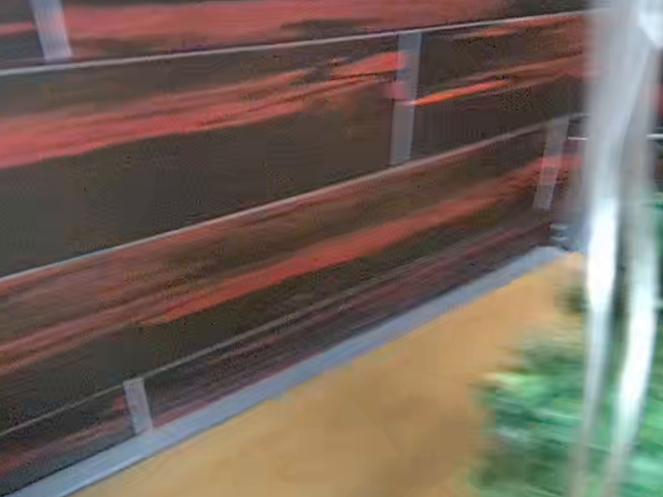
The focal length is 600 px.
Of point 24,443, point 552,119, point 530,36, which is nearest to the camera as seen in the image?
point 24,443

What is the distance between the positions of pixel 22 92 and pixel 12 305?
0.398ft

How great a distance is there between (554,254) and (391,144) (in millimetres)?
299

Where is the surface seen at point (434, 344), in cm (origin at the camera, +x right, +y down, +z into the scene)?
(10.3, 8.7, 58.3)

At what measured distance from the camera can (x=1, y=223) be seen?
0.392m

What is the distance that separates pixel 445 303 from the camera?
631 millimetres

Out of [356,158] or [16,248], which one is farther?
[356,158]

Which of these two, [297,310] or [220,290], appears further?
[297,310]

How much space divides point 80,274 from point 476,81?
0.333m

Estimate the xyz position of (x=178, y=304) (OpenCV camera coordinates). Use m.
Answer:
(-0.099, 0.038, 0.483)

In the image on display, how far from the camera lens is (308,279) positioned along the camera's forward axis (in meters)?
0.541

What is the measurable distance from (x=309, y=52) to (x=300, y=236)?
0.461ft

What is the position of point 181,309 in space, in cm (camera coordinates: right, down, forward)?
(-9.8, 4.2, 48.8)

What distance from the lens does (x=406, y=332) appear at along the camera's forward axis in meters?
0.596

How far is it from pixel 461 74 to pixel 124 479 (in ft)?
1.274

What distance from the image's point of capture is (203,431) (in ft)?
1.694

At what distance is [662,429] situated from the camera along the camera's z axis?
16.5 cm

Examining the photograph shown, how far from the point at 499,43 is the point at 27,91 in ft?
1.151

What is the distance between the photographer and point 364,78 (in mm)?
468

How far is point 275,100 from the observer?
1.436ft

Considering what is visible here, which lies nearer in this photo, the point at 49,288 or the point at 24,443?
the point at 49,288

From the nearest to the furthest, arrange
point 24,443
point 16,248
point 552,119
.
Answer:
point 16,248 < point 24,443 < point 552,119

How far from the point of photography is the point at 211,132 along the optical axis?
1.397 feet
